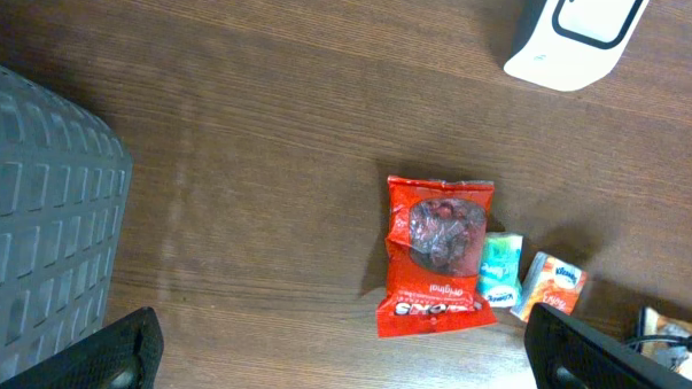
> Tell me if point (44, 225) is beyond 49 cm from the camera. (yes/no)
no
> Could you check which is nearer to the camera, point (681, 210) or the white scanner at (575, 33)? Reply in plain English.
Between point (681, 210) and the white scanner at (575, 33), the lens is nearest to the white scanner at (575, 33).
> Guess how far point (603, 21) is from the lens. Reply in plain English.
Point (603, 21) sits 33.4 cm from the camera.
